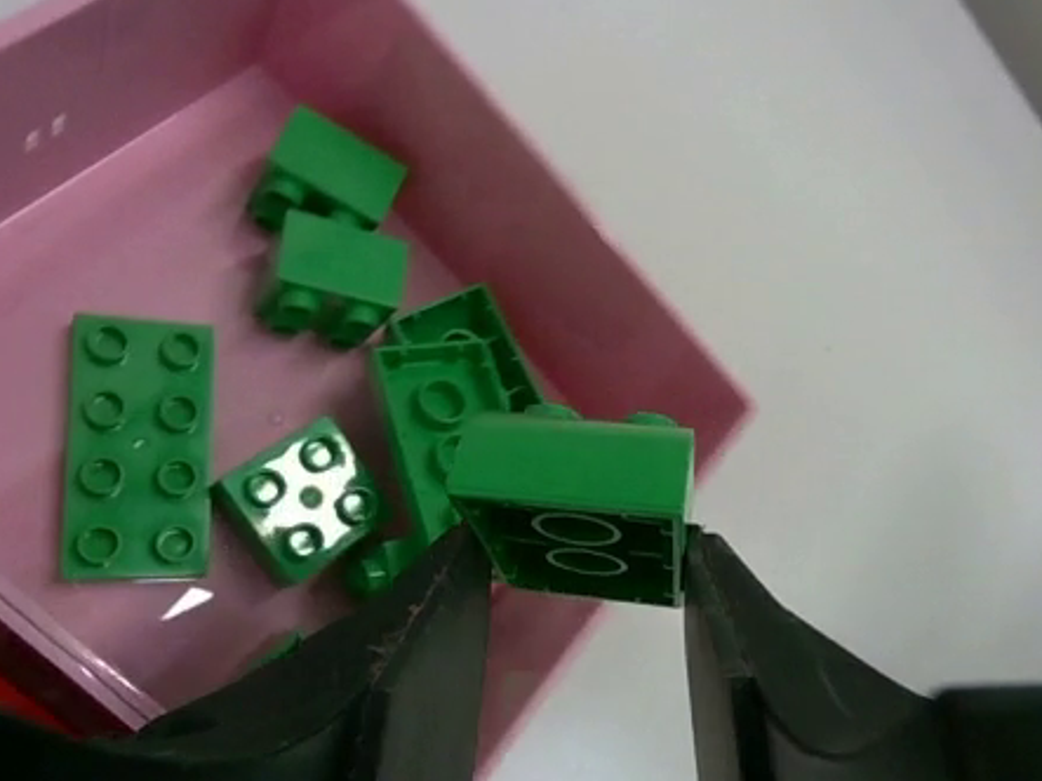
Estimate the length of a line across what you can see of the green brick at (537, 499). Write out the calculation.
Physical span ≈ 3.1 cm
Endpoints: (448, 490), (684, 515)
Apparent span = √((684 − 448)² + (515 − 490)²) = 237 px
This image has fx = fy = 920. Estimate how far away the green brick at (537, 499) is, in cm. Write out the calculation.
Depth = focal length × physical span / apparent span = 920 × 3.1 / 237 = 12.0 cm
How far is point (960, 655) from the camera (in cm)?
38.0
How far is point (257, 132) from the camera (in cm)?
25.9
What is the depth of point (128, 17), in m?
0.189
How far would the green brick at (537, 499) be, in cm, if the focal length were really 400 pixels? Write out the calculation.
Depth = focal length × physical span / apparent span = 400 × 3.1 / 237 = 5.2 cm
